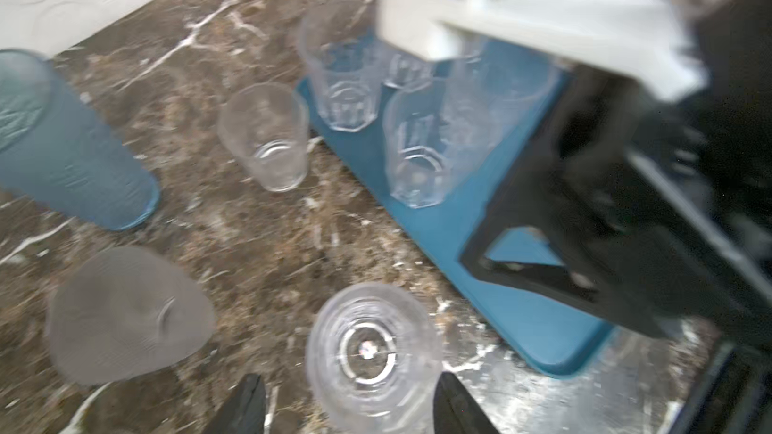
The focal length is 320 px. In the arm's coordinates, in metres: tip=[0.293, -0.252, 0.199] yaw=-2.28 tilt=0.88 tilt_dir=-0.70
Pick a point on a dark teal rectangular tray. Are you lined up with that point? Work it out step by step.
Dark teal rectangular tray: pixel (512, 302)
Spot straight below the gripper: (351, 368)
Gap right in the picture ≈ 0.146 m
Gap up in the picture ≈ 0.050 m
Picture right, in the arm's axes = (cos(yaw), sin(yaw)) = (cos(-2.28), sin(-2.28)) = (-0.651, -0.759)
Picture up, in the arm's axes = (-sin(yaw), cos(yaw)) = (0.759, -0.651)
Move = gap right × picture right + gap up × picture up = 0.146 × (-0.651, -0.759) + 0.050 × (0.759, -0.651) = (-0.057, -0.143) m
New position = tip + move = (0.293, -0.252) + (-0.057, -0.143) = (0.236, -0.395) m
Distance to move = √((-0.057)² + (-0.143)²) = 0.154 m
Lined up (within 0.02 m)? 0.154 ≥ 0.02, so no
